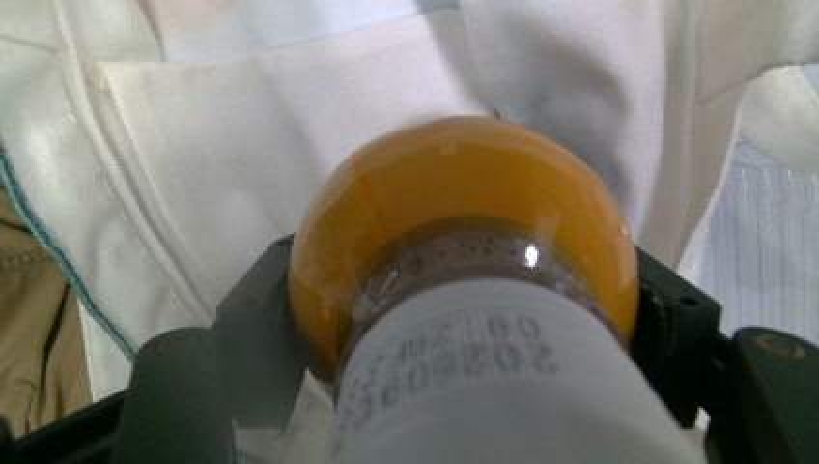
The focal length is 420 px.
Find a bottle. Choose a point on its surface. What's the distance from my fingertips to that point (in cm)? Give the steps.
Where the fingertips would meet: at (442, 256), depth ≈ 11.2 cm
Bottle: at (464, 283), depth ≈ 5.9 cm
Ahead = object depth − fingertip depth = 5.9 − 11.2 = -5.3 cm
Right of the fingertips ≈ -0.1 cm
Down from the fingertips ≈ 0.1 cm
Total distance = √(ahead² + right² + down²) = √((-5.3)² + (-0.1)² + 0.1²) = 5.3 cm
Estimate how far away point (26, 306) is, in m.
0.296
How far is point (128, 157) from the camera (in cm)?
13.9
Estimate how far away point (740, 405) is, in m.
0.061
